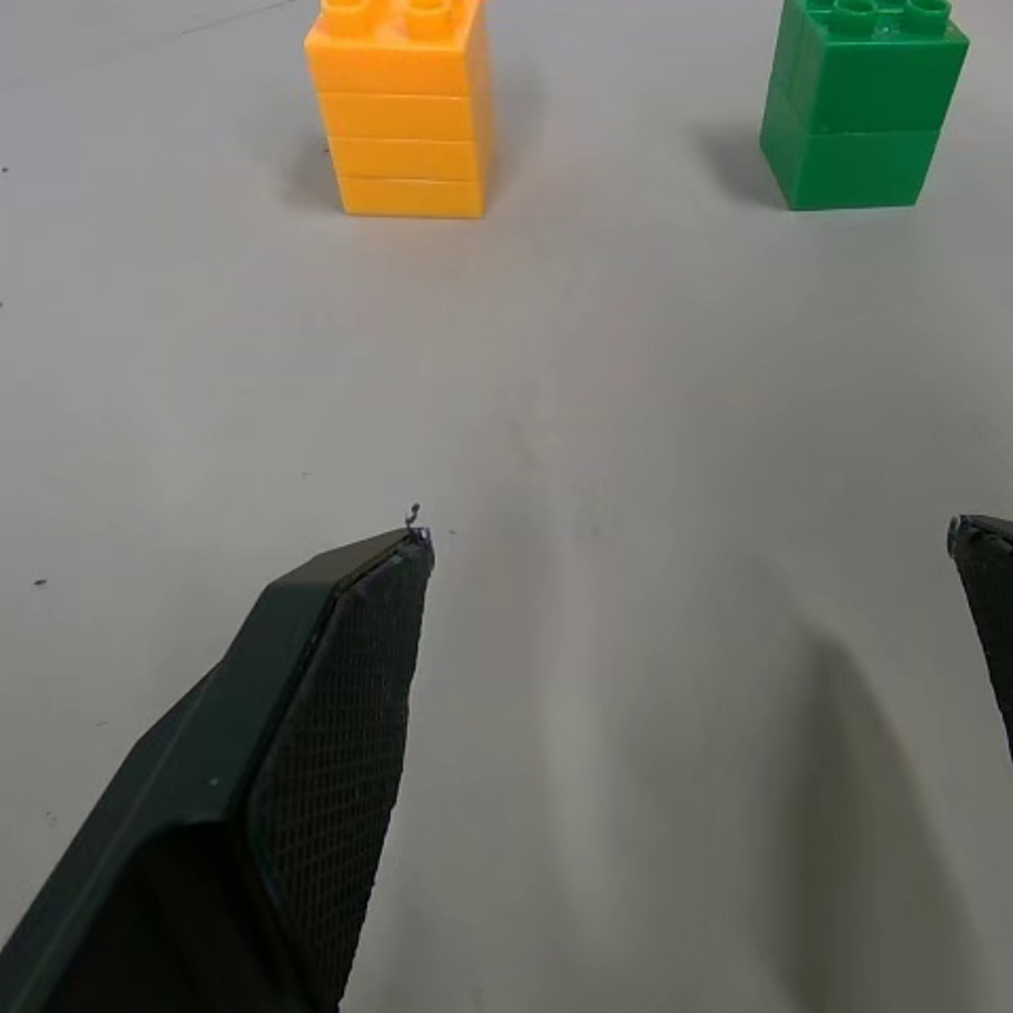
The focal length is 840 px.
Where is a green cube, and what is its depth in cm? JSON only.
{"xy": [824, 169], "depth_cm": 20.0}
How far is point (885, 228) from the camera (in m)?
0.208
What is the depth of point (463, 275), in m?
0.190
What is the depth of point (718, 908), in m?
0.105
